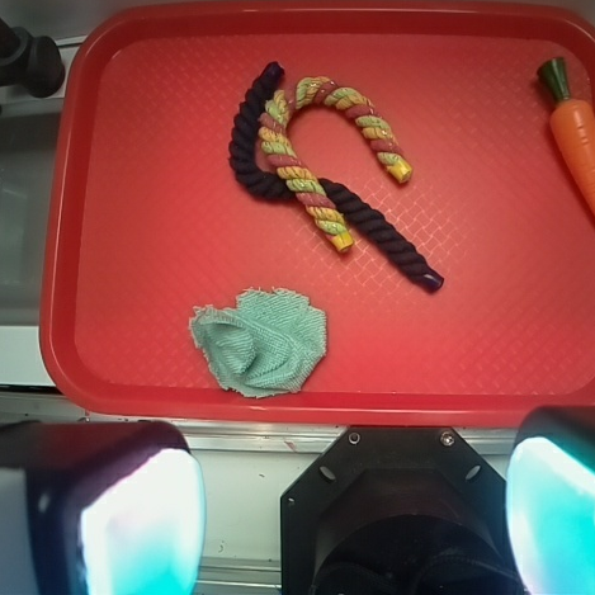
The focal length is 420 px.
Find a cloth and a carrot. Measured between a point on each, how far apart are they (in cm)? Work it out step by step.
Cloth: pixel (259, 340), depth: about 26.9 cm
Carrot: pixel (584, 143), depth: about 26.9 cm
Gap in the image plane: about 25.1 cm
Depth gap = 26.9 - 26.9 = 0.0 cm
Distance = sqrt(gap in the image plane^2 + depth gap^2) = sqrt(25.1^2 + 0.0^2) = 25.1 cm
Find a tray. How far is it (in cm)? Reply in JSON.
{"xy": [525, 330], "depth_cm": 27.7}
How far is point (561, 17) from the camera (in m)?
0.278
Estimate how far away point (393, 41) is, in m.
0.295
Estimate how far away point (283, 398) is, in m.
0.273
